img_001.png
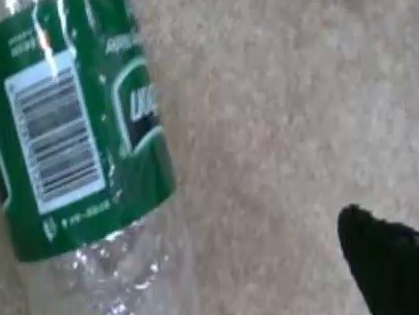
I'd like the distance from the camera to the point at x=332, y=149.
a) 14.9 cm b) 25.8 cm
b
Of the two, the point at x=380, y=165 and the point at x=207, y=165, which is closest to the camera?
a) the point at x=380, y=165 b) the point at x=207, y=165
b
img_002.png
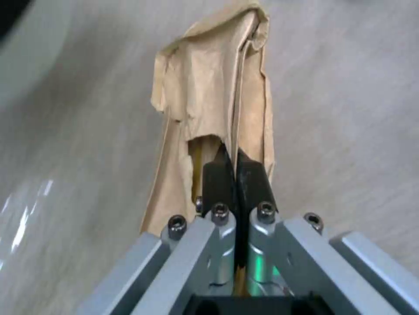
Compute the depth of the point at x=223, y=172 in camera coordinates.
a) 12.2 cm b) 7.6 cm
a
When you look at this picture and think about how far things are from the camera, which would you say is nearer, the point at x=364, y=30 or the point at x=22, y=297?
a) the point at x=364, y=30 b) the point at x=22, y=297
b
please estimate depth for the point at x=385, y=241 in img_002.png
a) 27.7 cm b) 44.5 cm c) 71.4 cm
a
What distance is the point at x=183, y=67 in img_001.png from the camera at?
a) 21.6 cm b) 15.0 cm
a
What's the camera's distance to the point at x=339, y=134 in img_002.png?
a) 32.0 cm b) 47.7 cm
a
